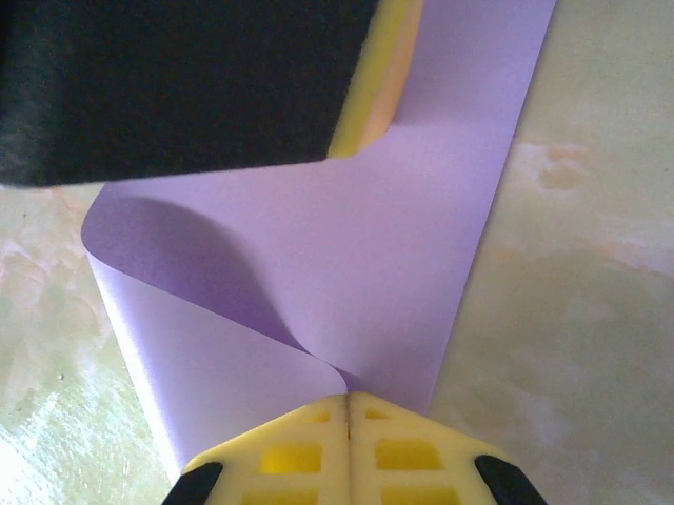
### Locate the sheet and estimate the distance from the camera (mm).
x=348, y=274, 96 millimetres

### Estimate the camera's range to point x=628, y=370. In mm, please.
78 millimetres

